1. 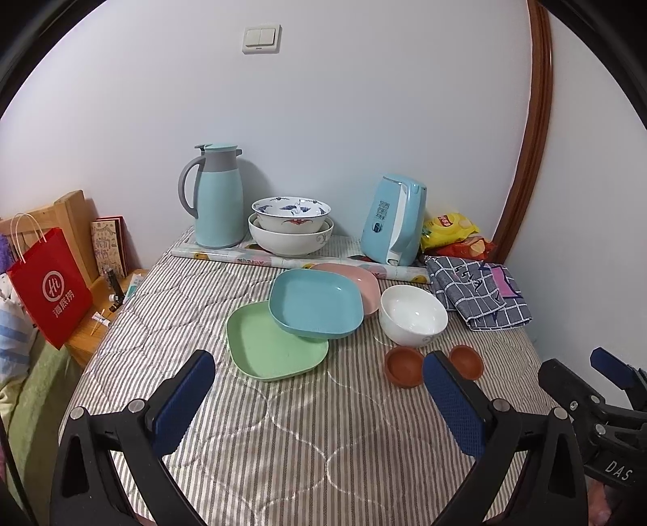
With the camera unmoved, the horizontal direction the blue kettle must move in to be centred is right.
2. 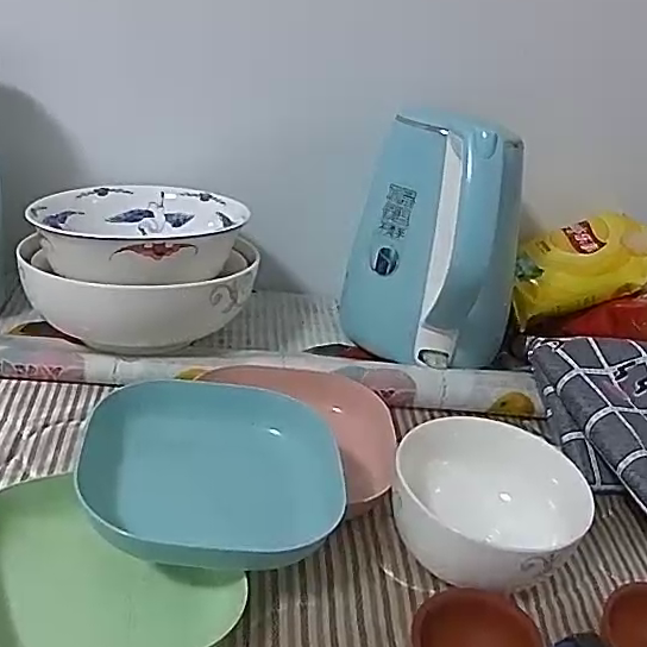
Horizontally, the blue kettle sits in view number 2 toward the right.
